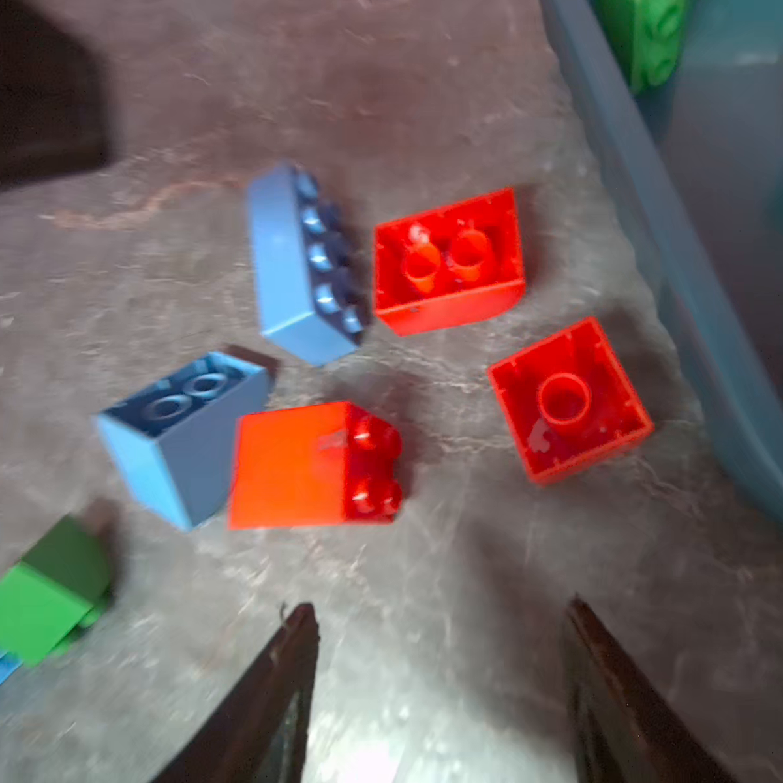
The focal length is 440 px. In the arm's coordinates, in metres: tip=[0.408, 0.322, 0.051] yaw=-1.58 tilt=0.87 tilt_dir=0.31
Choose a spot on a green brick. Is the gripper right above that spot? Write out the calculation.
Green brick: at (47, 599)
Spot straight below the gripper: (475, 609)
Error right in the picture ≈ -0.151 m
Error up in the picture ≈ 0.001 m
Picture right, in the arm's axes = (cos(yaw), sin(yaw)) = (cos(-1.58), sin(-1.58)) = (-0.009, -1.000)
Picture up, in the arm's axes = (-sin(yaw), cos(yaw)) = (1.000, -0.009)
Move = error right × picture right + error up × picture up = -0.151 × (-0.009, -1.000) + 0.001 × (1.000, -0.009) = (0.002, 0.151) m
Target = tip + move = (0.408, 0.322) + (0.002, 0.151) = (0.410, 0.473) m
Distance to move = √(0.002² + 0.151²) = 0.151 m
Lined up (within 0.02 m)? 0.151 ≥ 0.02, so no
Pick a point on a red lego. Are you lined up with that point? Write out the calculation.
Red lego: at (578, 417)
Spot straight below the gripper: (475, 609)
Error right in the picture ≈ 0.036 m
Error up in the picture ≈ 0.045 m
Picture right, in the arm's axes = (cos(yaw), sin(yaw)) = (cos(-1.58), sin(-1.58)) = (-0.009, -1.000)
Picture up, in the arm's axes = (-sin(yaw), cos(yaw)) = (1.000, -0.009)
Move = error right × picture right + error up × picture up = 0.036 × (-0.009, -1.000) + 0.045 × (1.000, -0.009) = (0.045, -0.036) m
Target = tip + move = (0.408, 0.322) + (0.045, -0.036) = (0.453, 0.286) m
Distance to move = √(0.045² + (-0.036)²) = 0.058 m
Lined up (within 0.02 m)? 0.058 ≥ 0.02, so no
